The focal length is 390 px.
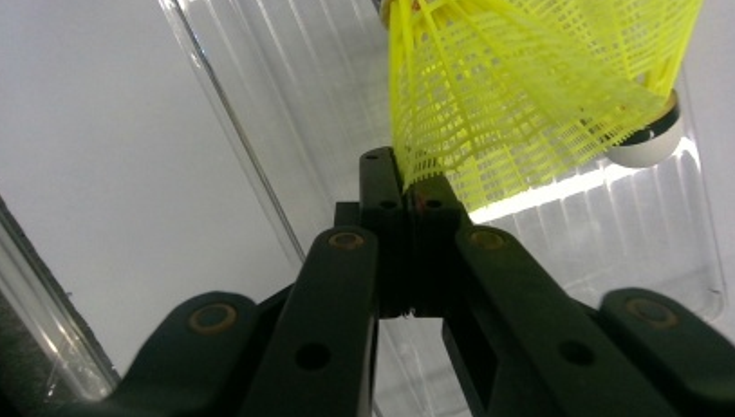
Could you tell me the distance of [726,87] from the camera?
6.22 inches

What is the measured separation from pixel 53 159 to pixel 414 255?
146mm

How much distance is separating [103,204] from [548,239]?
0.18m

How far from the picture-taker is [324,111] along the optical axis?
150mm

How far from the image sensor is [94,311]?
16.4cm

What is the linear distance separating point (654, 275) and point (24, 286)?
0.27 meters

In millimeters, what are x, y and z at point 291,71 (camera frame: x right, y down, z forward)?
(-28, -51, 146)

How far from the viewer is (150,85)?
14.5 cm

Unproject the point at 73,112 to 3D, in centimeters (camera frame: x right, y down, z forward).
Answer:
(-10.9, -3.5, 14.5)

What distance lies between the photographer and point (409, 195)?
9.6 centimetres

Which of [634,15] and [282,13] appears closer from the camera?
[634,15]

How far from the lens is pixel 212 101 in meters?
0.15

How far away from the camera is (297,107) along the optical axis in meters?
0.15

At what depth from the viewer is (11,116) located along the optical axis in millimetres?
144

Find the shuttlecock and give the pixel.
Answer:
[533, 89]

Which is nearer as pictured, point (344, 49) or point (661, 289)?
point (344, 49)

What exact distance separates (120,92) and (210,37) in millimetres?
40

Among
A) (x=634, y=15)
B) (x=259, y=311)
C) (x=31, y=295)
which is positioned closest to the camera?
(x=259, y=311)
